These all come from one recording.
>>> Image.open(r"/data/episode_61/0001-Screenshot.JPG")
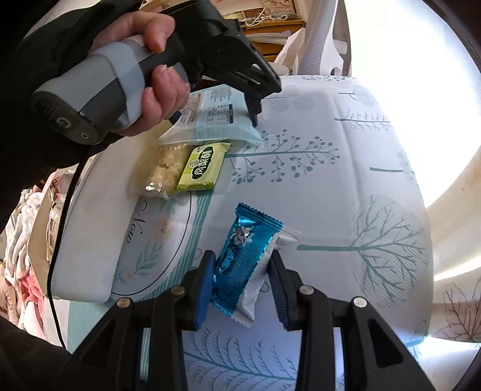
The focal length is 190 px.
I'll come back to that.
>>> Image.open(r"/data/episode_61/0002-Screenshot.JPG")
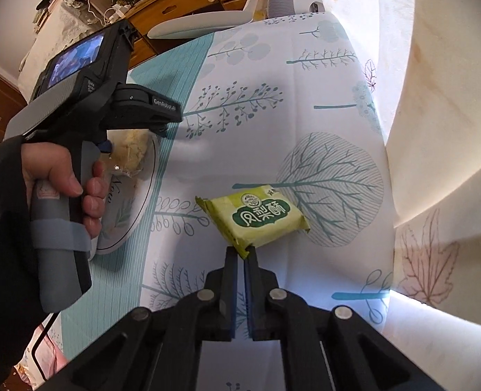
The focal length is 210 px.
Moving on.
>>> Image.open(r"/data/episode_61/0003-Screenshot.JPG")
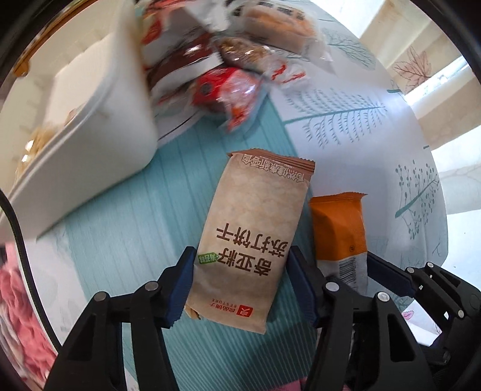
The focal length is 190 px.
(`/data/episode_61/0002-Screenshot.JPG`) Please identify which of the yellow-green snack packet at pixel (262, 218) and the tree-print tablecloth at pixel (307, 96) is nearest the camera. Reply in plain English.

It looks like the yellow-green snack packet is nearer.

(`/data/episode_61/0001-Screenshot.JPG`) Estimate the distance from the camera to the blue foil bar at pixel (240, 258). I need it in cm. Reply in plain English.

Somewhere near 11.5 cm.

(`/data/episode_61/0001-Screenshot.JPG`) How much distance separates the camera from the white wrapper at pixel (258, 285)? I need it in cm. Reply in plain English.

It's about 11.5 cm away.

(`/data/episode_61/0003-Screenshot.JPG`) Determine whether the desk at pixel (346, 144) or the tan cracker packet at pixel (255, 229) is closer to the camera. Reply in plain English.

The tan cracker packet is closer to the camera.

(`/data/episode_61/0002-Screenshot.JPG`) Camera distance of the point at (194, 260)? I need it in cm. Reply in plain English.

Approximately 18.7 cm.

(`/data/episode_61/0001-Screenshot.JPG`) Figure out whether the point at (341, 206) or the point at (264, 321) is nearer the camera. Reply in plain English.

The point at (264, 321) is the nearer one.

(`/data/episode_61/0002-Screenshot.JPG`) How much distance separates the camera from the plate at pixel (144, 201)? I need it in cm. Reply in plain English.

About 23.4 cm from the camera.

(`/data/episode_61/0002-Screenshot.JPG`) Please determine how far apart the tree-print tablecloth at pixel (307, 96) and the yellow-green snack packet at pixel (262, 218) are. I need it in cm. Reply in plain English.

Around 15.1 cm, point to point.

